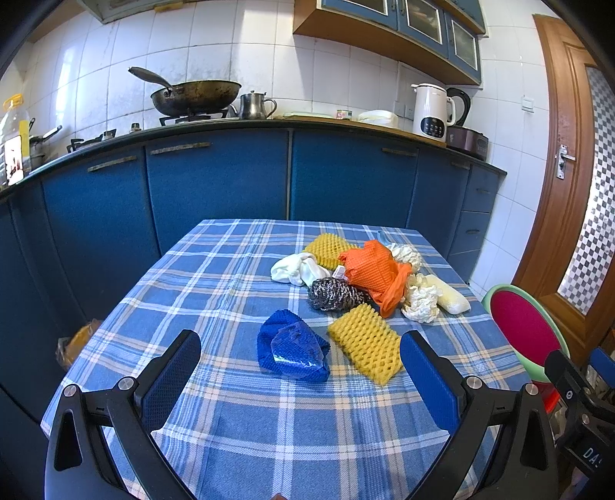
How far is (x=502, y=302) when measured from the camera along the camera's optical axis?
368 mm

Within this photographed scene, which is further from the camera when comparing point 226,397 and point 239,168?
point 239,168

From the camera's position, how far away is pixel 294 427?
0.517 ft

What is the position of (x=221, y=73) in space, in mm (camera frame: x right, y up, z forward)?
(-357, 838, 752)

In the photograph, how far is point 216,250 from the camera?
0.42m

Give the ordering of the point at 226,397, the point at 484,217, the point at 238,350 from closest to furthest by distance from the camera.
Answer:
1. the point at 226,397
2. the point at 238,350
3. the point at 484,217

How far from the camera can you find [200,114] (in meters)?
0.64

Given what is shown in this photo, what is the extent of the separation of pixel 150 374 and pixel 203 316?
208 mm

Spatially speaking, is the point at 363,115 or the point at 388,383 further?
the point at 363,115

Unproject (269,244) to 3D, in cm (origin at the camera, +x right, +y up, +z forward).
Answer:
(-6.2, 3.5, 44.2)

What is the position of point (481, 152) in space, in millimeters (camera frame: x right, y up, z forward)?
(1017, 626, 953)

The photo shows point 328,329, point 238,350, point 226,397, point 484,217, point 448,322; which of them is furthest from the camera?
point 484,217

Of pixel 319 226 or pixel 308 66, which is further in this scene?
pixel 308 66

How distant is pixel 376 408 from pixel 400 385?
3.8cm

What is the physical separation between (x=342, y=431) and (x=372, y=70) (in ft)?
4.76

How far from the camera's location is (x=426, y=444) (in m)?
0.14

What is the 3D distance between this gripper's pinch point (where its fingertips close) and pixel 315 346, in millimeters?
80

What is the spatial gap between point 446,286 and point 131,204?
0.71 m

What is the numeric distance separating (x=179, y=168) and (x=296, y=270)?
426 mm

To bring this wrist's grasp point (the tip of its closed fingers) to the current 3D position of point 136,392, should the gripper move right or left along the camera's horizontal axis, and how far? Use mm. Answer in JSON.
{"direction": "left", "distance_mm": 56}

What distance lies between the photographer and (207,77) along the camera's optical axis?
0.74 m

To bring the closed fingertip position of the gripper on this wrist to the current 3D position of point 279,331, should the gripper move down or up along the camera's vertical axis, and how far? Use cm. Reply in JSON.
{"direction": "down", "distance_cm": 3.1}

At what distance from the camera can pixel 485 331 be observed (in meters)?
0.25

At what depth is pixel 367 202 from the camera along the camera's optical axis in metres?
0.73

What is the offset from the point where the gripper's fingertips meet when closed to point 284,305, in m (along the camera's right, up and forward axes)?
(-0.022, -0.019, 0.163)

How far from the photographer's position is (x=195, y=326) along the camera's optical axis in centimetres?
24.9
